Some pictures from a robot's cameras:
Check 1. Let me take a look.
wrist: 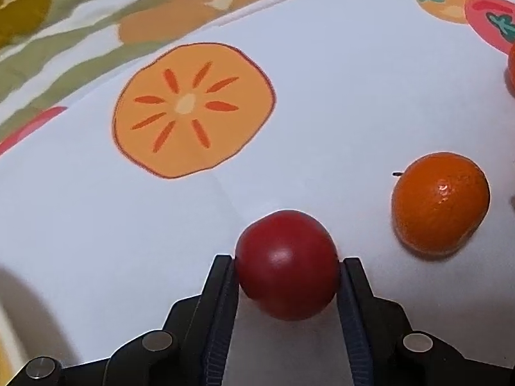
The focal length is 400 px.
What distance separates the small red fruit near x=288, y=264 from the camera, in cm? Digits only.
10.7

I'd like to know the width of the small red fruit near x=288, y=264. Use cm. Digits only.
3.0

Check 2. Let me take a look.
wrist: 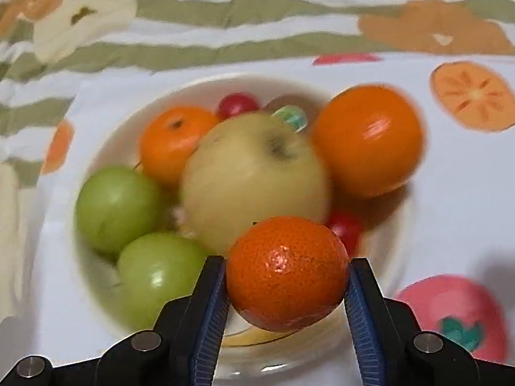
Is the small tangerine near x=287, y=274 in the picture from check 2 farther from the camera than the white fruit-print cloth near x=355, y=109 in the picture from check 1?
no

